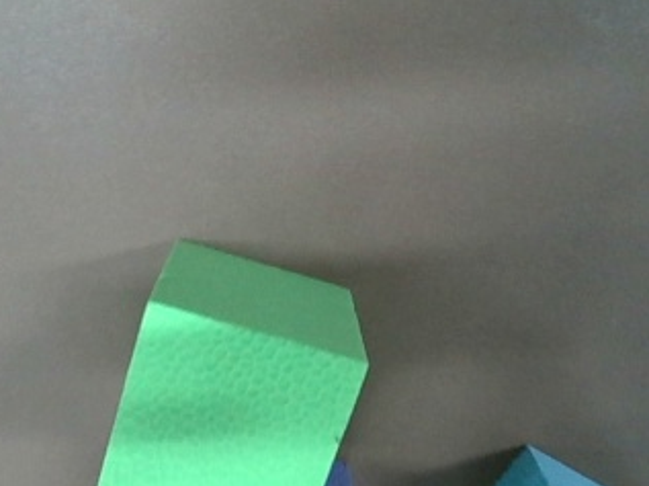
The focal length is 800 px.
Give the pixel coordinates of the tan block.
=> no tan block visible
Let me know the depth of the spot at pixel (561,232).
=> ~26.6cm
the spot at pixel (387,441) or the spot at pixel (209,281) nearer to camera
=> the spot at pixel (209,281)
Find a green block and give the pixel.
=> (240,392)
